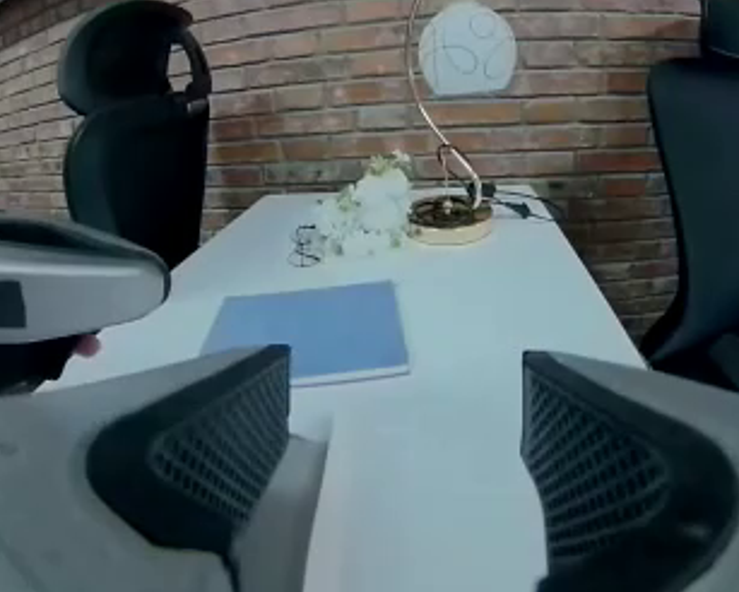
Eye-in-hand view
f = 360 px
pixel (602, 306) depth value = 14 in
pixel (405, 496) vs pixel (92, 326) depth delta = 5 in
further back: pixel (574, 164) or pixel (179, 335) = Pixel (574, 164)
